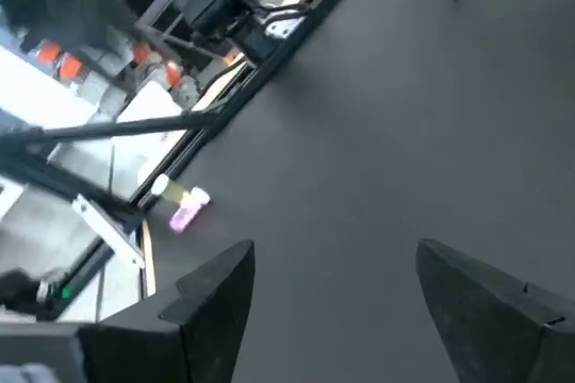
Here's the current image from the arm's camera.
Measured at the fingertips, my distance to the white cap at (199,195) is 15.8 in.
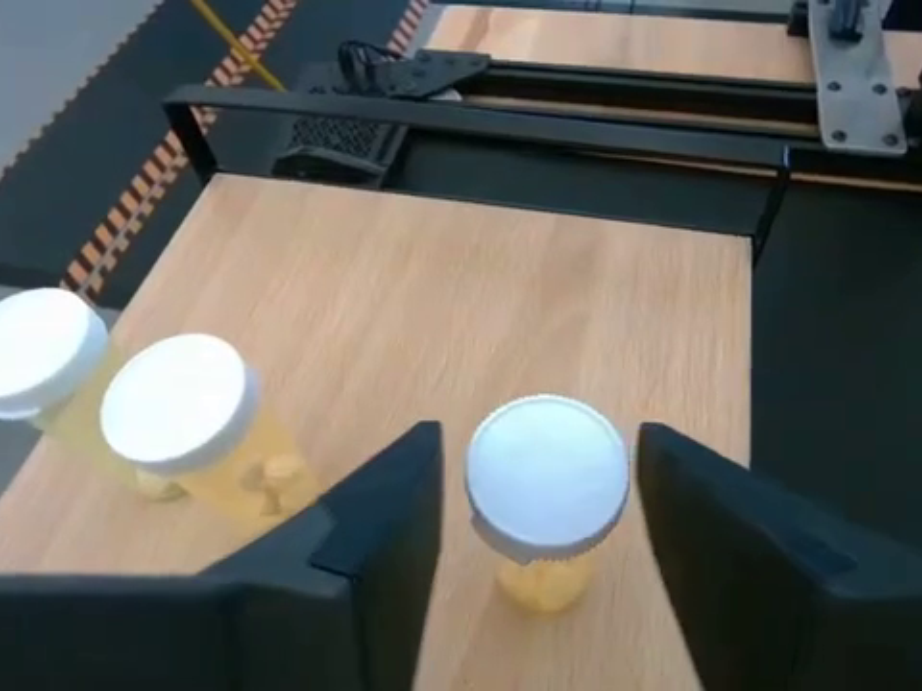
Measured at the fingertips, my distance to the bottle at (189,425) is 2.4 in.
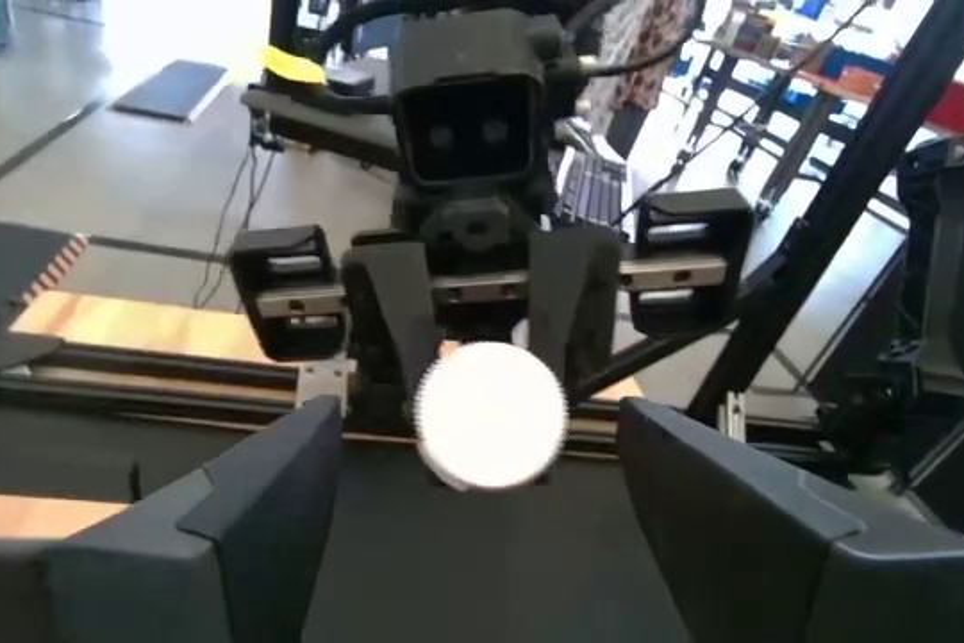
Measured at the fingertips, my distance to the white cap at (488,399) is 0.6 in.
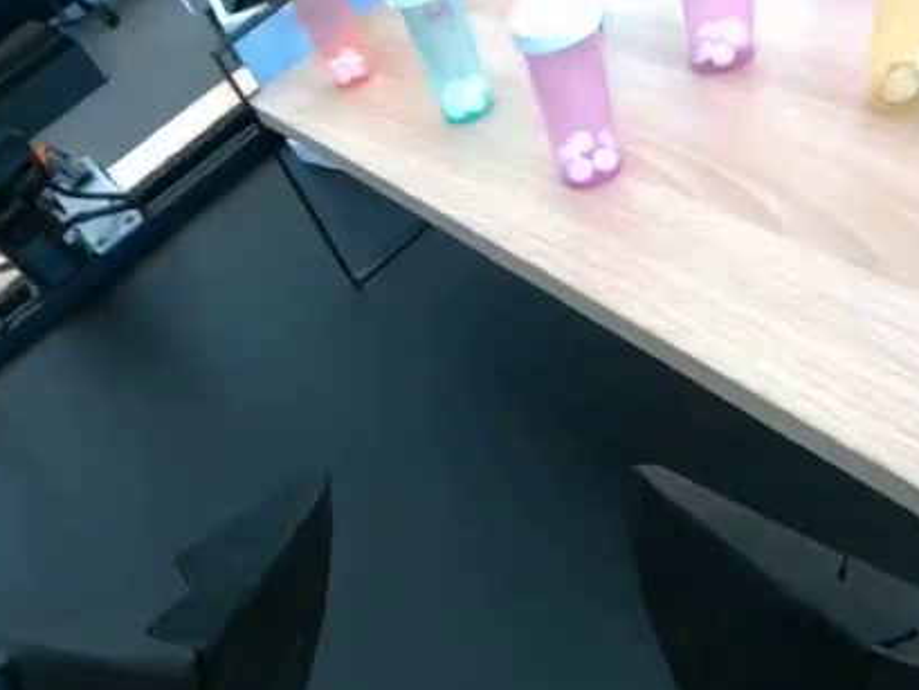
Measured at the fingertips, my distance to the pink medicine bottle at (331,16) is 11.8 in.
